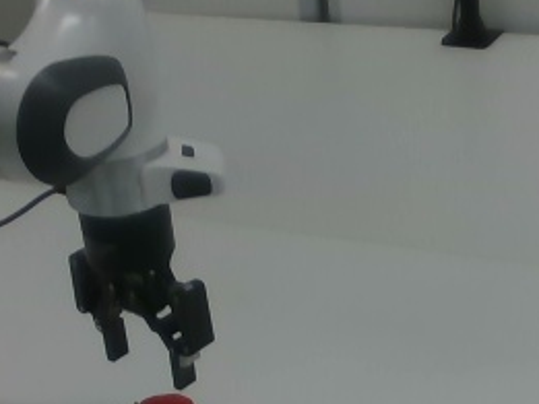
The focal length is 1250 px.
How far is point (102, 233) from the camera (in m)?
1.005
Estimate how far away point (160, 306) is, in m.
1.048
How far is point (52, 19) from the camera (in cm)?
90.0
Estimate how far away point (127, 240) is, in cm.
100.6
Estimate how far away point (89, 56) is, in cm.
90.3
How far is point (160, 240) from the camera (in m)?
1.022
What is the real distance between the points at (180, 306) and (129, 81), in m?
0.188
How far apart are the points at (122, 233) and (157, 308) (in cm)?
8.0
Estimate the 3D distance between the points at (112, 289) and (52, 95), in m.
0.236
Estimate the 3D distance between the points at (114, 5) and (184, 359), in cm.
30.4
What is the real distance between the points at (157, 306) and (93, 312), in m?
0.096
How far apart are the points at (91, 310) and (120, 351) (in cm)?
4.6
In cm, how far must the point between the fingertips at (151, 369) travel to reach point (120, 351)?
4.1
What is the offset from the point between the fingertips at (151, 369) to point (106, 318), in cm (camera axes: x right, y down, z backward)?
-3.9, -4.6, 0.7
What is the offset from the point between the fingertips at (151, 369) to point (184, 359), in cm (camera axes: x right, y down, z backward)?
3.3, -1.2, 5.1
